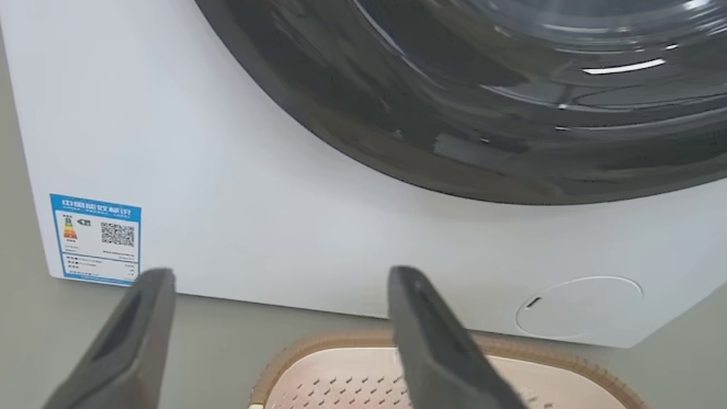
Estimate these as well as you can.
Measured from the camera, point (657, 60) is 375 mm away.
From the look of it, the white front-loading washing machine near (182, 111) is 368 mm from the camera.
Checking point (598, 242) against point (223, 135), the one with less depth is point (223, 135).
The image puts point (523, 97) at a depth of 364 mm.
